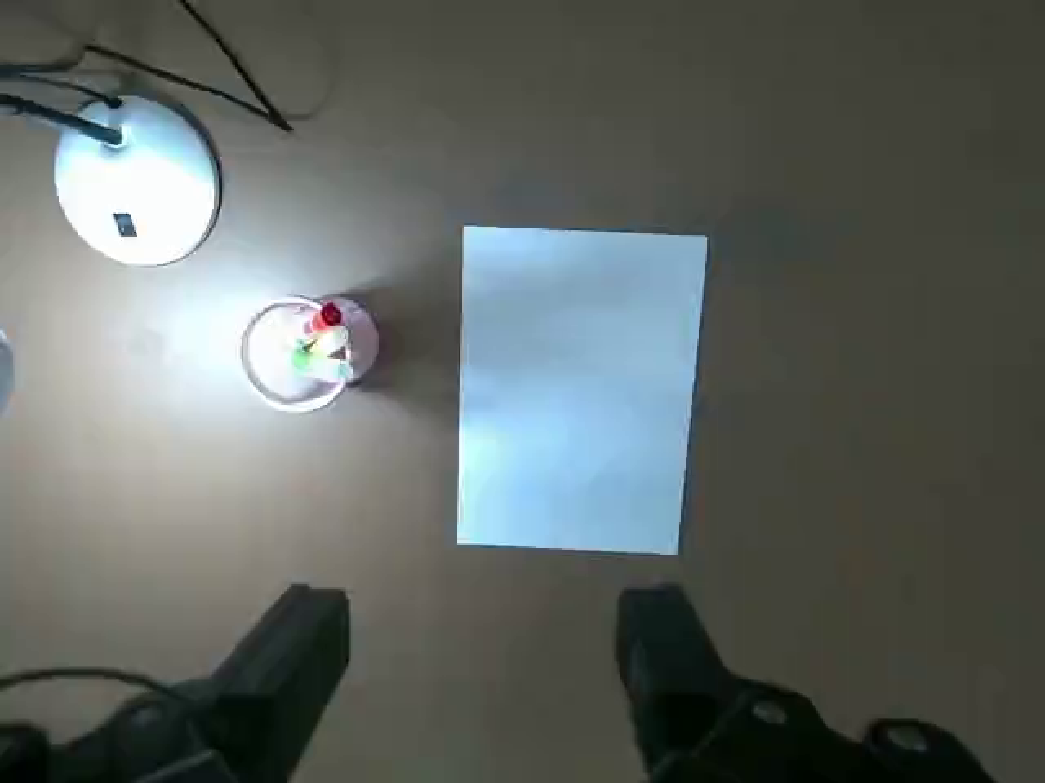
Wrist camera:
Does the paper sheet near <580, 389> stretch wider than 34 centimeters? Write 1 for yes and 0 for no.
0
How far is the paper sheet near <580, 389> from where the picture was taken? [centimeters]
About 57.6 centimeters.
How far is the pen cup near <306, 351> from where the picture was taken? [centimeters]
Somewhere near 52.7 centimeters.
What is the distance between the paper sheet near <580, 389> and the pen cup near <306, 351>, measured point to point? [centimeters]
roughly 24.0 centimeters
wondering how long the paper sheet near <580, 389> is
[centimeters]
Looks like 29.9 centimeters.
